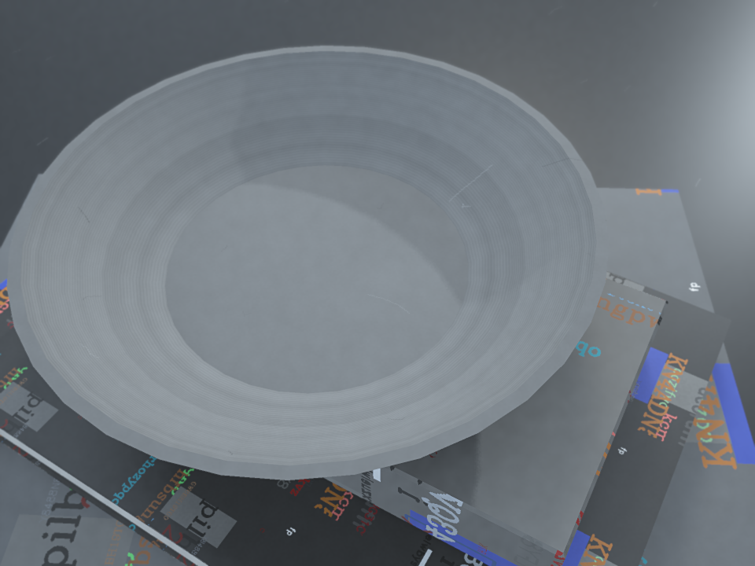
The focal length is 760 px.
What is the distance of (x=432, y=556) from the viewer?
182 millimetres

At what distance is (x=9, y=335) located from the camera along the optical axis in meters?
0.227

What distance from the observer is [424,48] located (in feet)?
1.320

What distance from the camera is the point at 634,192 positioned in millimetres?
288

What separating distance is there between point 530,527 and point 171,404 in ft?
0.267

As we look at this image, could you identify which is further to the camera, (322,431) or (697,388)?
(697,388)

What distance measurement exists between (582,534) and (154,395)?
10.7 cm

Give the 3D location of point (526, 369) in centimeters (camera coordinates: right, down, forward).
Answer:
(3.1, 1.8, 15.9)

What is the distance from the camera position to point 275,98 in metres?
0.232

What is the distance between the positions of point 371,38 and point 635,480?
11.45 inches

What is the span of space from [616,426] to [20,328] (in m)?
0.137

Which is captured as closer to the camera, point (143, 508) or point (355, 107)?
point (143, 508)

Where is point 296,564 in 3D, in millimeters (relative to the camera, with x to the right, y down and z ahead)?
(-19, 67, 181)

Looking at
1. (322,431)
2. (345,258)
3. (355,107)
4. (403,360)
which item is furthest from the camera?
(355,107)

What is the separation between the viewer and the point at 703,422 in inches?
8.81

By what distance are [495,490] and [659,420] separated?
6.4 centimetres

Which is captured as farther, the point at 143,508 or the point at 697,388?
the point at 697,388

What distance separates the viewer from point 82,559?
0.200m

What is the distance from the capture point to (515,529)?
0.526ft

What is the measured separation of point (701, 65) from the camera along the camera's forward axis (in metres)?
0.388

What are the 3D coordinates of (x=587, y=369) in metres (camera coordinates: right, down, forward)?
(0.052, 0.021, 0.186)

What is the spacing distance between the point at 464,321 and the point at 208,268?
7.0 centimetres

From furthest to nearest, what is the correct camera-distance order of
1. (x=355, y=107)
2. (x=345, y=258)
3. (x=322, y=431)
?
(x=355, y=107) → (x=345, y=258) → (x=322, y=431)
